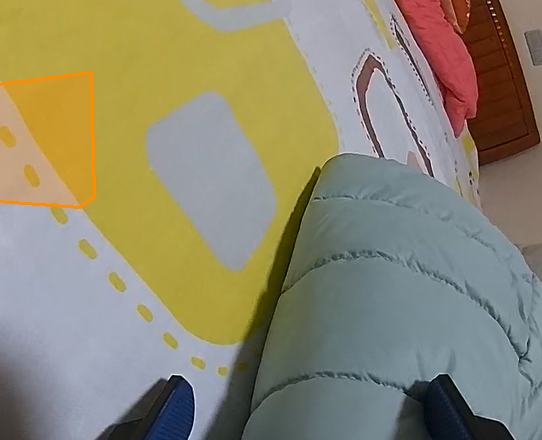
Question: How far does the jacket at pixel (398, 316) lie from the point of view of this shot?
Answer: 126 mm

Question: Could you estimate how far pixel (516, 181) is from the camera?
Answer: 1562 mm

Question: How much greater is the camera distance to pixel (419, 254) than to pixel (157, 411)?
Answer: 58 mm

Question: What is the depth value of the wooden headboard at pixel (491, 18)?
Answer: 1434 mm

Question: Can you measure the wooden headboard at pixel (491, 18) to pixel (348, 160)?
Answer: 1741 mm

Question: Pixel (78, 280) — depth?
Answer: 101 mm

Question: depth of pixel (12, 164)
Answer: 91 mm

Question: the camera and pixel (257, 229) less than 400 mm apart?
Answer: yep

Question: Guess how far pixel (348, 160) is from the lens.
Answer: 206 mm

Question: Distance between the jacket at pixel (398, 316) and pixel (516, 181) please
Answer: 1775 mm

